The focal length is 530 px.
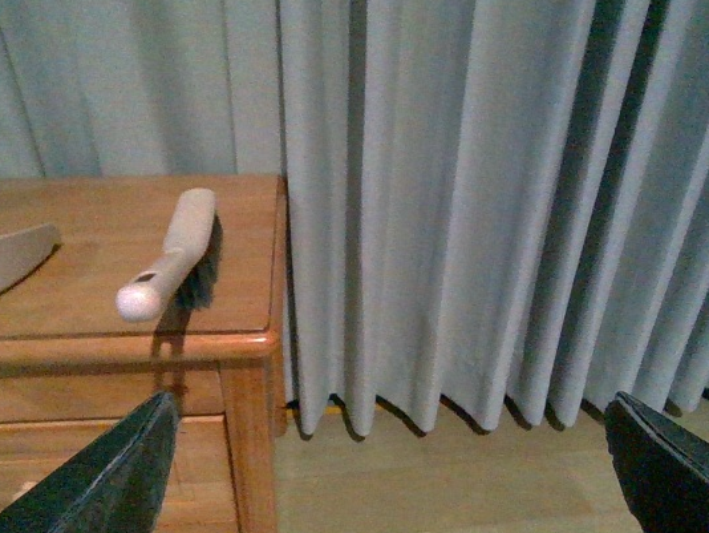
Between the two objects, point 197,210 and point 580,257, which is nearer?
point 197,210

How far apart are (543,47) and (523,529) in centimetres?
70.2

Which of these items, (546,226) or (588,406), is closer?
(546,226)

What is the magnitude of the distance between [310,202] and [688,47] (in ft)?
1.831

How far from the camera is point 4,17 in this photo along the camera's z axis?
661 mm

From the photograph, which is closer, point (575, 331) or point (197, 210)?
point (197, 210)

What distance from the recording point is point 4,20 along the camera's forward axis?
662mm

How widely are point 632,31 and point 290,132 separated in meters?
0.458

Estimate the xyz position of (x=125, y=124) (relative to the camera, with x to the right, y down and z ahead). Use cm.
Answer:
(-31.2, -19.3, 72.0)

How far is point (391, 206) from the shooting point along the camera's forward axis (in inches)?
31.75

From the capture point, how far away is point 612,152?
2.613ft

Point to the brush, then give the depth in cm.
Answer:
(171,262), 40.3 cm

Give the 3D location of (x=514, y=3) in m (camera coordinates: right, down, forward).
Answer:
(0.202, -0.332, 0.685)

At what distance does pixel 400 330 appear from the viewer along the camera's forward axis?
93.1 centimetres

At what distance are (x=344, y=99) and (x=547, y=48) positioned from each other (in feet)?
0.897

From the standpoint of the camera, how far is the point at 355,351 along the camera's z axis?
893 millimetres

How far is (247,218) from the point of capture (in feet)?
2.008

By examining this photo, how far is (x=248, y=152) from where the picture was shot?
0.754 meters
